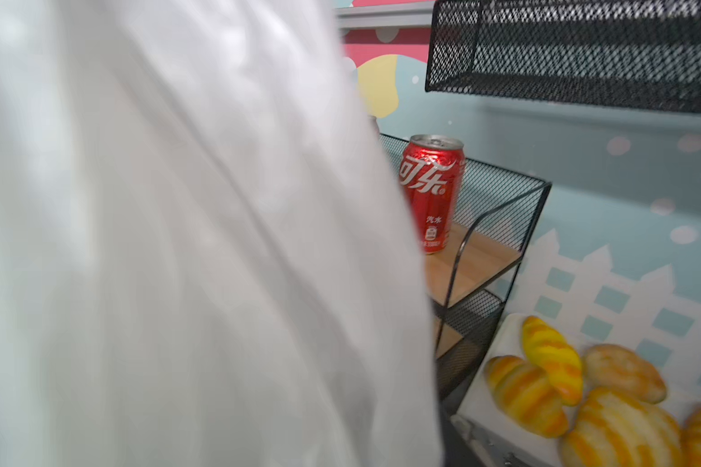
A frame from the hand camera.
**To reach the striped golden bread rolls near [621, 436], which way would the red cola can near [433, 192] need to slide across the image, right or left?
A: left
B: right**
B

**Does forward motion of 24 cm put the gripper's fingertips on the far side of the point level with the striped golden bread rolls near [621, 436]?
A: Yes
B: No**
A

**Within the camera frame, is the red cola can near [433, 192] situated up or down from the striped golden bread rolls near [621, 436]?
A: down
B: up**
B

**Can you tell me whether moving the gripper 43 cm forward would leave its fingertips short of the red cola can near [433, 192]?
A: No
B: Yes**
A

